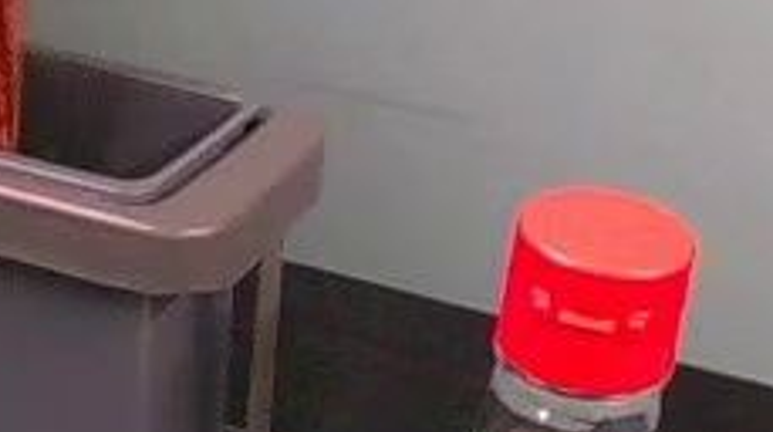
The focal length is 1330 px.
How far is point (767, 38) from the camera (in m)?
0.75
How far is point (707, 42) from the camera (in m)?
0.76
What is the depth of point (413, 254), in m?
0.87
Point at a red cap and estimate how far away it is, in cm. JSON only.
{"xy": [602, 264], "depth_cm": 19.7}
